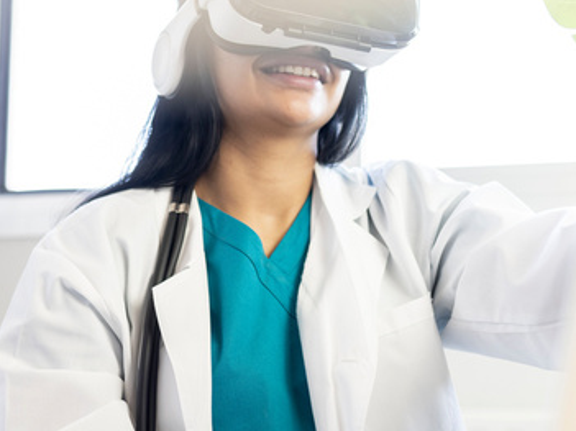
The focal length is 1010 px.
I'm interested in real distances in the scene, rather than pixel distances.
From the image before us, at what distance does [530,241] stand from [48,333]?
1.77 ft

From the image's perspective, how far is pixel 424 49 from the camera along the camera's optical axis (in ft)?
6.83

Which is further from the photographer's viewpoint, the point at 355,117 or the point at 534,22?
the point at 534,22

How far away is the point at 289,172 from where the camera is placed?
137cm

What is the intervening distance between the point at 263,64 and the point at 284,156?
0.14 meters

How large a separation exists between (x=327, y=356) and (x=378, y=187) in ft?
0.89

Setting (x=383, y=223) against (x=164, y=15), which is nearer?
(x=383, y=223)

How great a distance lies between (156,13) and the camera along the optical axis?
2.37 meters

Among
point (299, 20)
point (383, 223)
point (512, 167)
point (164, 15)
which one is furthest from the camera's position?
point (164, 15)

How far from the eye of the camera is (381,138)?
6.88 ft

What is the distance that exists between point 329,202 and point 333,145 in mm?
178

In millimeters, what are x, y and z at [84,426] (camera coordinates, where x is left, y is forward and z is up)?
(200, 988, -208)

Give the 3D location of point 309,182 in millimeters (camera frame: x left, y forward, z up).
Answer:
(-29, 1375, 44)

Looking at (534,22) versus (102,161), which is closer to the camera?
(534,22)

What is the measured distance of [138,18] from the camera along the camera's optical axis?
2370 mm

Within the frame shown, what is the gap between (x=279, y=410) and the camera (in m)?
1.18

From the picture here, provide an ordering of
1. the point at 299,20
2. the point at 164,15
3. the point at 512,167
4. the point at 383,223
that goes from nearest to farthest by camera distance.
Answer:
the point at 299,20, the point at 383,223, the point at 512,167, the point at 164,15

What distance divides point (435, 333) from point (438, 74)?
3.08 ft

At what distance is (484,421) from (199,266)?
2.55 feet

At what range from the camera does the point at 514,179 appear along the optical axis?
6.11ft

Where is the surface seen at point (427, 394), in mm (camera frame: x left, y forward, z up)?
(-172, 1226, -220)

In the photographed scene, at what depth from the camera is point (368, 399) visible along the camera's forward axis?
117 centimetres

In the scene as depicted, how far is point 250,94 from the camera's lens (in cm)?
131
